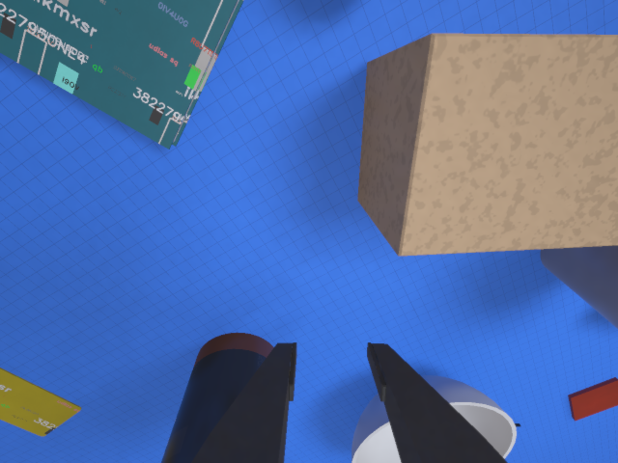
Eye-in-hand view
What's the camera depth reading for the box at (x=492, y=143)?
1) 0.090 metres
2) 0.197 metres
1) 0.090 metres

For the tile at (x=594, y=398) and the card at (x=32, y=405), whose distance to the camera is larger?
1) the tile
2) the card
1) the tile

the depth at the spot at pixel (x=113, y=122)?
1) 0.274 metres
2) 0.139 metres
2) 0.139 metres

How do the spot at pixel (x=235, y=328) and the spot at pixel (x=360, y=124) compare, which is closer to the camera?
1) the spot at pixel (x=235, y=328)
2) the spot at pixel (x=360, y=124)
2) the spot at pixel (x=360, y=124)

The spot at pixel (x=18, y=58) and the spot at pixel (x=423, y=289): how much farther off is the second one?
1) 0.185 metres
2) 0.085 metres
2) 0.085 metres

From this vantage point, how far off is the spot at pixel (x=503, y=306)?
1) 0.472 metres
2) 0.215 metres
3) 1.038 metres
2) 0.215 metres

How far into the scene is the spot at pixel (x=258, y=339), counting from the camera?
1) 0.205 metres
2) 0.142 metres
1) 0.205 metres

